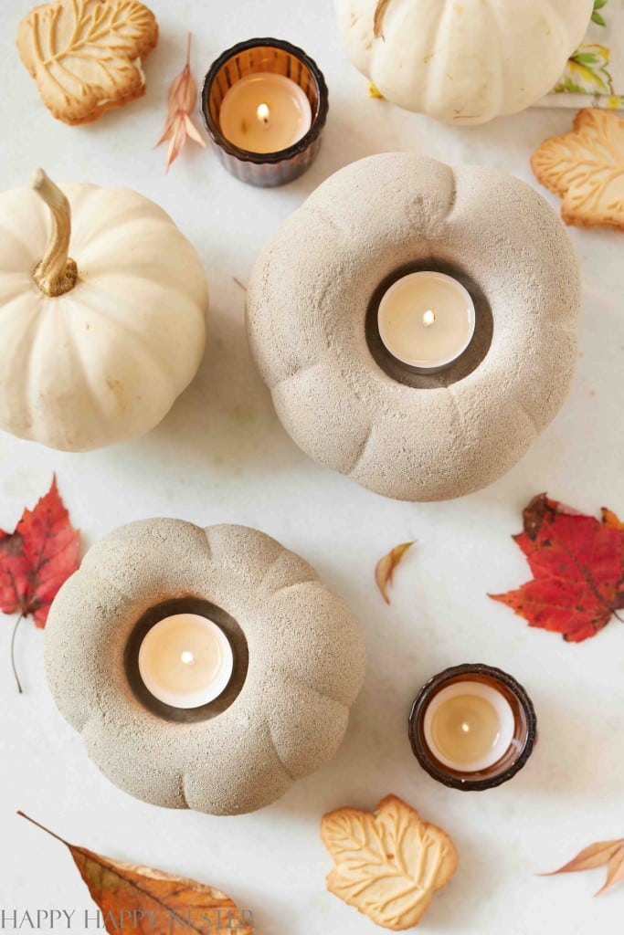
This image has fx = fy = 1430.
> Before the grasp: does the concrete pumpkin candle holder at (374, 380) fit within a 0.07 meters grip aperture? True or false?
false
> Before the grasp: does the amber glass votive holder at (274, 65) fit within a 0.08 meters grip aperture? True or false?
true
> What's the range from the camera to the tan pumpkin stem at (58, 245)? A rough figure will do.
0.52 meters
